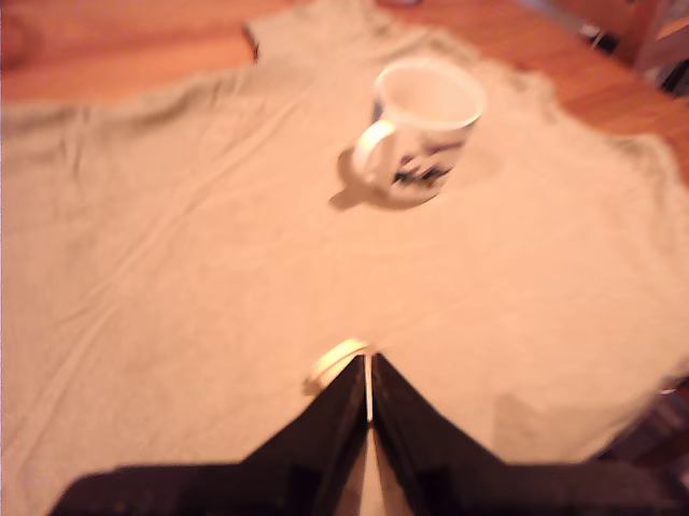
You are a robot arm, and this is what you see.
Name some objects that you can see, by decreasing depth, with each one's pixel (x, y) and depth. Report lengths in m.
- white mug: [425, 110]; 0.408 m
- beige cloth: [179, 260]; 0.326 m

